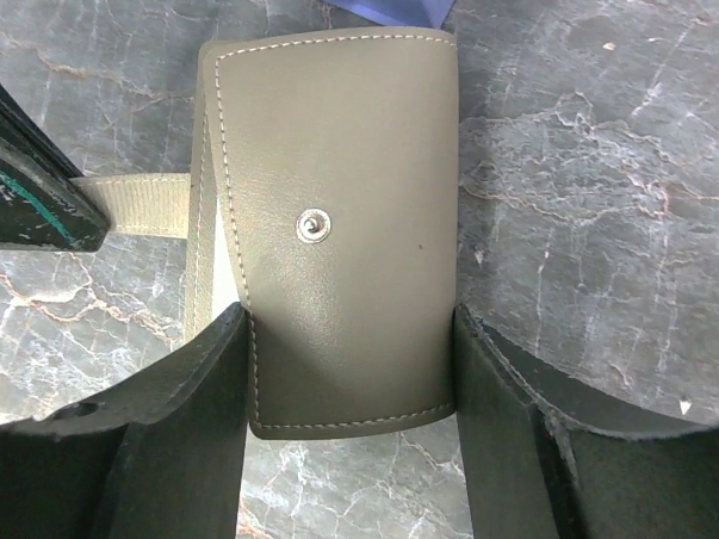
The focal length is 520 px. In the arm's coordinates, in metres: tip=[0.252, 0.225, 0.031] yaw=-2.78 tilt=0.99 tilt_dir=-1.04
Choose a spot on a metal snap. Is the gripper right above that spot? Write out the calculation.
Metal snap: at (311, 224)
Spot straight below the gripper: (355, 312)
Gap right in the picture ~ -0.005 m
Gap up in the picture ~ 0.022 m
Picture right, in the arm's axes = (cos(yaw), sin(yaw)) = (cos(-2.78), sin(-2.78)) = (-0.935, -0.354)
Picture up, in the arm's axes = (-sin(yaw), cos(yaw)) = (0.354, -0.935)
Move = gap right * picture right + gap up * picture up = -0.005 * (-0.935, -0.354) + 0.022 * (0.354, -0.935) = (0.012, -0.019) m
Target = tip + move = (0.252, 0.225) + (0.012, -0.019) = (0.264, 0.206) m
Length of the move = sqrt(0.012**2 + (-0.019)**2) = 0.022 m
Lined up (within 0.02 m)? 0.022 >= 0.02, so no
